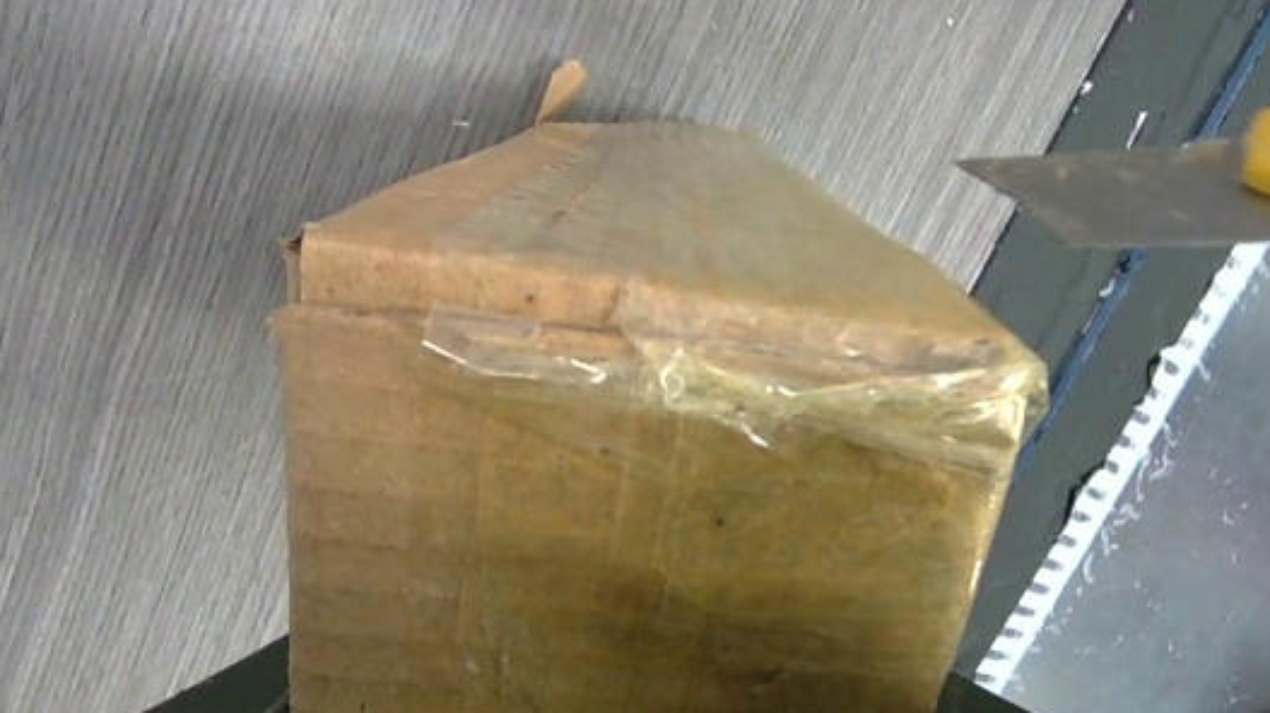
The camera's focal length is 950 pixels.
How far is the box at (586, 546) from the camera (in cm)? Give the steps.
Real size ≈ 5.3 cm
Edge pixels: (290, 546), (989, 546)
Size in pixels = 989 − 290 = 699 px
Distance from the camera = focal length × real size ÷ size in pixels = 950 × 5.3 ÷ 699 = 7.2 cm
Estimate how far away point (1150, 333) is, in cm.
34.8
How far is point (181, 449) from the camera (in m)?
0.22
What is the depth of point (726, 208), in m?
0.10
